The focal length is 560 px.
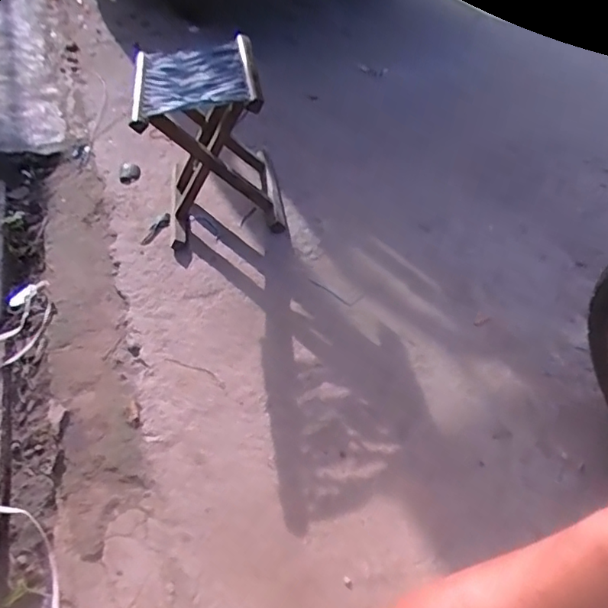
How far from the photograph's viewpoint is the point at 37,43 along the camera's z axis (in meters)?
1.983

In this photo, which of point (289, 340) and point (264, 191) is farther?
point (264, 191)

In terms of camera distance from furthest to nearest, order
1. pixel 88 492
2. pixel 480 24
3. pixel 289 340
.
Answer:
1. pixel 480 24
2. pixel 289 340
3. pixel 88 492

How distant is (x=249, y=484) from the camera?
81.3 centimetres

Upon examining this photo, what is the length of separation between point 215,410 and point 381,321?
333 millimetres

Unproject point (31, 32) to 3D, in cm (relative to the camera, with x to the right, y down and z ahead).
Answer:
(-98.6, -98.3, 202.7)

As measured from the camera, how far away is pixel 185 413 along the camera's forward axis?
2.971 feet

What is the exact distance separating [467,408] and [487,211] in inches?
21.24

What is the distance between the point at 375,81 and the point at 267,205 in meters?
0.716

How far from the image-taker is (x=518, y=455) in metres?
0.823

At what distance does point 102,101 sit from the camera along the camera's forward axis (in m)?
1.858

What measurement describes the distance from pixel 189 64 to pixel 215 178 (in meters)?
0.235

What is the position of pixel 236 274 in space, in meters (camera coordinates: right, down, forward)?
(-0.134, -0.058, 1.109)

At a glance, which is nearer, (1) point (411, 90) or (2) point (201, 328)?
(2) point (201, 328)

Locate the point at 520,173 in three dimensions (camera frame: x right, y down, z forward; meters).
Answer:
(0.525, -0.317, 1.353)

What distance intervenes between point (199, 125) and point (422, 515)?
0.926 m

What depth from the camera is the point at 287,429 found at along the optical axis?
2.840ft

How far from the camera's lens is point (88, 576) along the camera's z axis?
0.746m

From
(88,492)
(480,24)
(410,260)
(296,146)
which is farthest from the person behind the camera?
(480,24)

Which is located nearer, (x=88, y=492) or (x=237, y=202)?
(x=88, y=492)

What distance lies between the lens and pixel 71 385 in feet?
3.285

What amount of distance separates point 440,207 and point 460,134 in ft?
1.185

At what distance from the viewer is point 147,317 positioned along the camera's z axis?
106.9 cm
